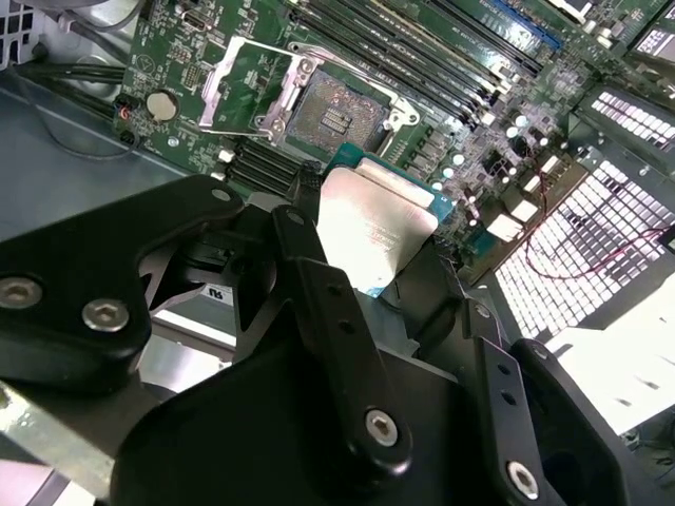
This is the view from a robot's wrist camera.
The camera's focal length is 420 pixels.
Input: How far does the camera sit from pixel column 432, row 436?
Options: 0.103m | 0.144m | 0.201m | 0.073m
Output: 0.073m
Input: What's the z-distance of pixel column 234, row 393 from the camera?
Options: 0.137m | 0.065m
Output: 0.065m
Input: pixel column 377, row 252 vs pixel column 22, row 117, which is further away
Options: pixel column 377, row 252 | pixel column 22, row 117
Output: pixel column 22, row 117
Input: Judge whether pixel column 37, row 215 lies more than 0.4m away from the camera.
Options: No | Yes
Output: No
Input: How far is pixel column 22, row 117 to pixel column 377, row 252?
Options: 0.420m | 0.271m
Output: 0.271m
